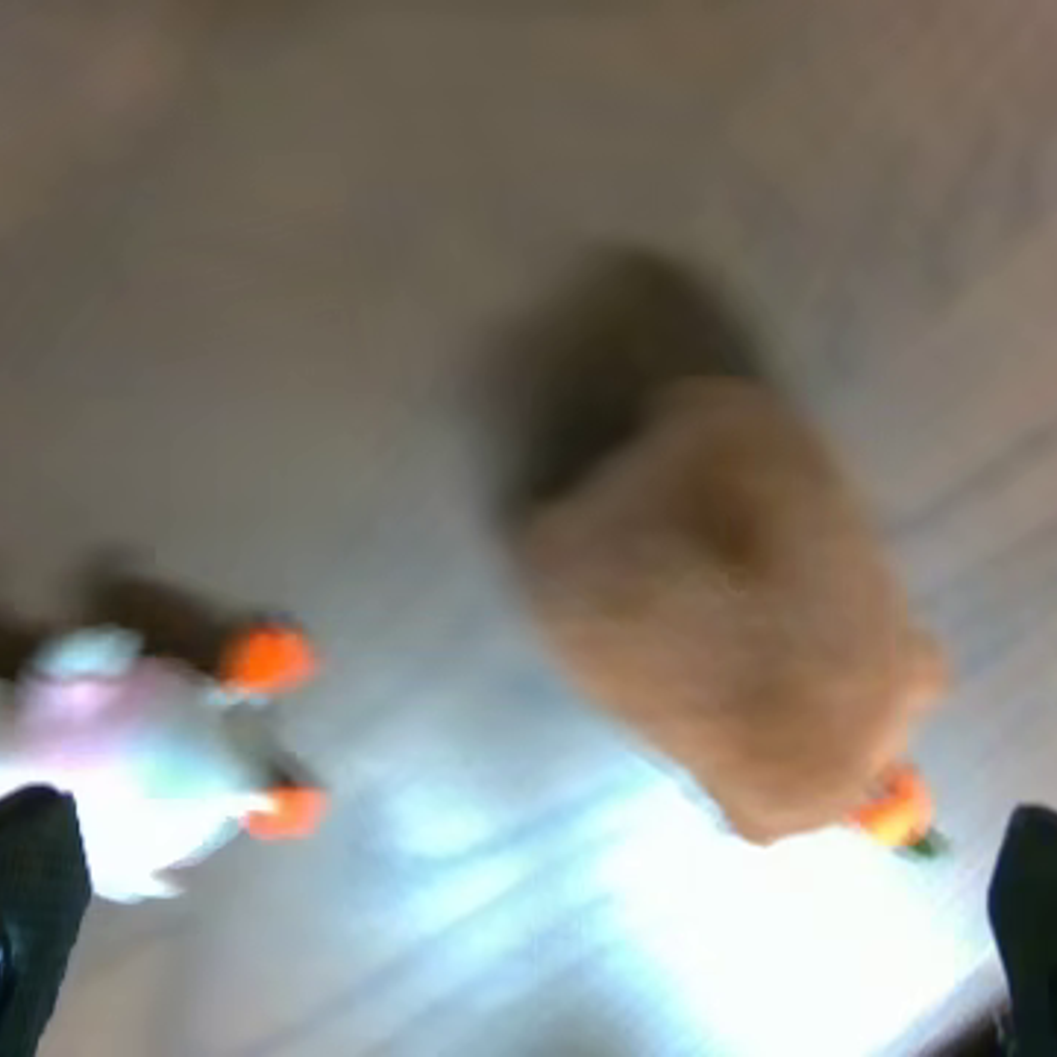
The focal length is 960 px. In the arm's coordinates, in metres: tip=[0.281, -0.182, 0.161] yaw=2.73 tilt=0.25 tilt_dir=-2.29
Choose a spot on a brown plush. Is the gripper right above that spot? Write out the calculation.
Brown plush: at (703, 571)
Going straight down, the gripper lands at: (478, 526)
Error right in the image ≈ 0.045 m
Error up in the image ≈ 0.005 m, after correcting for the viewing angle (in raw pixels, the point is below the landing spot)
Image right, in the arm's axes = (cos(yaw), sin(yaw)) = (cos(2.73), sin(2.73)) = (-0.916, 0.400)
Image up, in the arm's axes = (-sin(yaw), cos(yaw)) = (-0.400, -0.916)
Move = error right × image right + error up × image up = 0.045 × (-0.916, 0.400) + 0.005 × (-0.400, -0.916) = (-0.043, 0.013) m
Target = tip + move = (0.281, -0.182) + (-0.043, 0.013) = (0.238, -0.169) m
Length of the move = √((-0.043)² + 0.013²) = 0.045 m
Lined up (within 0.02 m)? 0.045 ≥ 0.02, so no
